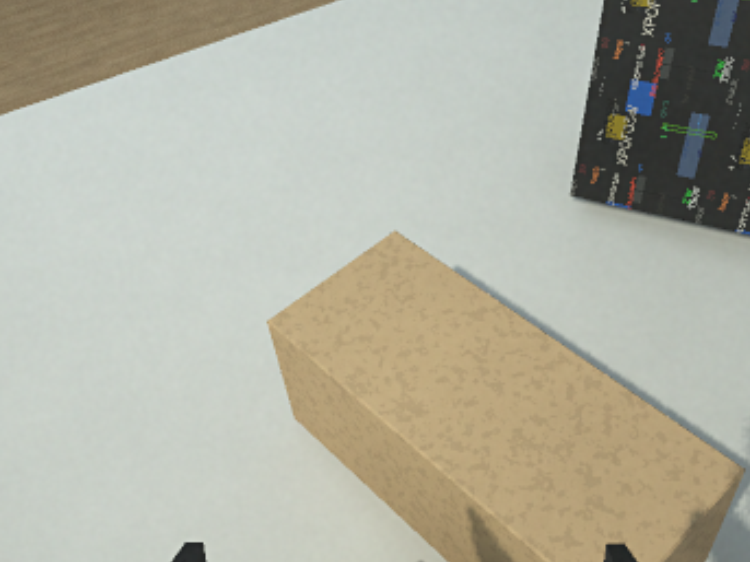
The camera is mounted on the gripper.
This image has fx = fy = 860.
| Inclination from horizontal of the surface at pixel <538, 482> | 0° |
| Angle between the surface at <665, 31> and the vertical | 18° |
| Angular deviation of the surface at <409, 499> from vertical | 0° |
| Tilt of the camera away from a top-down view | 43° |
